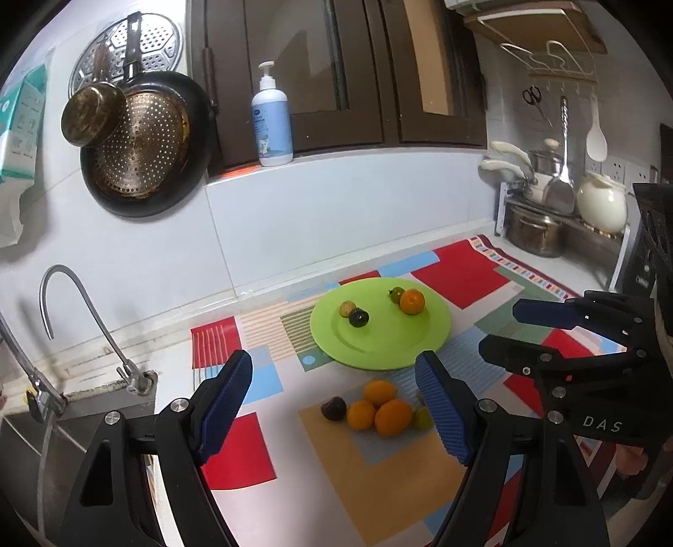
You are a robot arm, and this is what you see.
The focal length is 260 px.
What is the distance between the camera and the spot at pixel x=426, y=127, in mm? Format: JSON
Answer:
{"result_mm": 509}
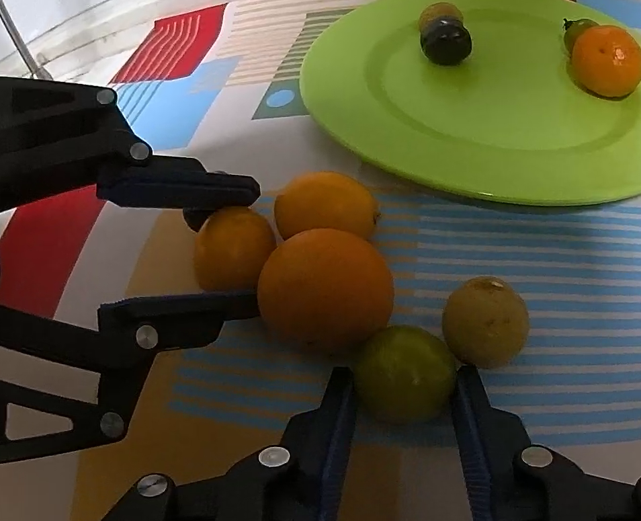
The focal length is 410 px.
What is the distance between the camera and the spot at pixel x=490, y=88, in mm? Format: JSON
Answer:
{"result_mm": 191}
